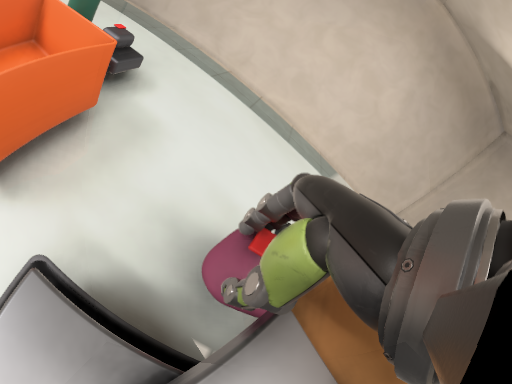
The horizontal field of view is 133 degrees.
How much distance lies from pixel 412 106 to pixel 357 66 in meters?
0.997

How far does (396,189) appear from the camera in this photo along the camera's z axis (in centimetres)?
325.3

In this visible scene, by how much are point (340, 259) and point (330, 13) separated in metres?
3.180

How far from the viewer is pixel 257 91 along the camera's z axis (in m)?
2.947

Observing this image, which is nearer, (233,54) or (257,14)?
(257,14)

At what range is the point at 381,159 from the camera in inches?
119.96

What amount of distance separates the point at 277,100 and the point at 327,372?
320.0 cm

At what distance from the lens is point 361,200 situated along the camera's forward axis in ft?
0.278

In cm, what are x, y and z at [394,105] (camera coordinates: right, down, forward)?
(195.4, -122.0, 253.1)

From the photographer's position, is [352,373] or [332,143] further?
[332,143]

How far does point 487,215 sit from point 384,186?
387.2 cm

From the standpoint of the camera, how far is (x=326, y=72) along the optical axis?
255.8cm

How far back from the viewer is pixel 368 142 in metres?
2.960

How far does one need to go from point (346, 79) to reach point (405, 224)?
3124mm

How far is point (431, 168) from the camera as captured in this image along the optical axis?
2848mm

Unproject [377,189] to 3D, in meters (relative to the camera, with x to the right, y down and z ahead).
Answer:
(2.055, -0.042, 3.356)

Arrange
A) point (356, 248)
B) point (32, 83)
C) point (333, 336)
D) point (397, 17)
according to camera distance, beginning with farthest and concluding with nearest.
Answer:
point (397, 17) → point (333, 336) → point (32, 83) → point (356, 248)

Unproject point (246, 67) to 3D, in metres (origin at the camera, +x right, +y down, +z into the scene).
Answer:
(-0.133, -1.749, 2.769)

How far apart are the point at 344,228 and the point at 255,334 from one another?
0.073 metres

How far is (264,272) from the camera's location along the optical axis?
3.81 inches

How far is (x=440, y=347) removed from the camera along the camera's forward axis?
1.5 cm

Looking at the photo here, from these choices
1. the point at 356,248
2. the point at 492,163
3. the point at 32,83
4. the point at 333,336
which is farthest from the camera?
the point at 492,163
